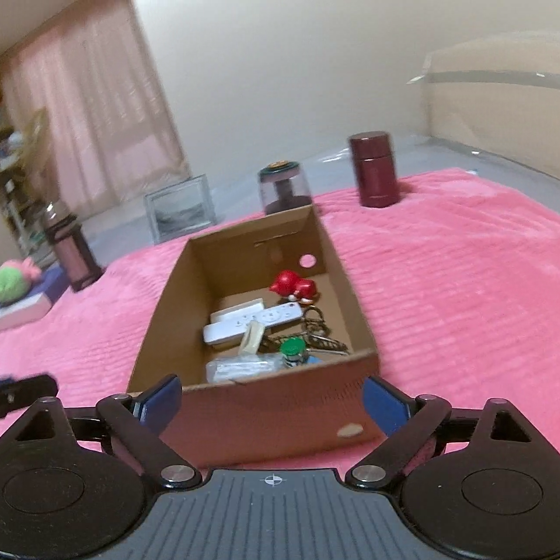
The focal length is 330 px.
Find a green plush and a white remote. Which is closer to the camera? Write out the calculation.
Green plush: at (10, 281), depth ≈ 81.1 cm
White remote: at (252, 323), depth ≈ 43.4 cm
Comparison: 43.4 < 81.1
Closer: white remote
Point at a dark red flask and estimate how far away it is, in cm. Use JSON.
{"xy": [373, 170], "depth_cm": 72.5}
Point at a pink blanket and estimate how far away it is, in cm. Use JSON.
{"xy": [491, 305], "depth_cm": 38.7}
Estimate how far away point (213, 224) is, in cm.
98.3
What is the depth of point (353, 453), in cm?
28.7
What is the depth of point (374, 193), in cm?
75.5
